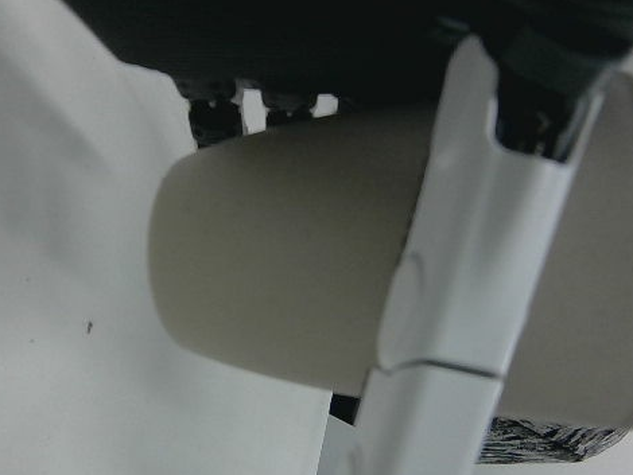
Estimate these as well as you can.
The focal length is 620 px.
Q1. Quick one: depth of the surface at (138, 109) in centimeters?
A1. 38.1

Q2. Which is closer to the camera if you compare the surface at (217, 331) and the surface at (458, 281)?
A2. surface at (458, 281)

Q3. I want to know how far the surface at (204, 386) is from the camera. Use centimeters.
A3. 55.8

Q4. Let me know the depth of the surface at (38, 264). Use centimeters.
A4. 30.6

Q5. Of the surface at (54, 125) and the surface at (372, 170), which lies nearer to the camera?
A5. surface at (372, 170)

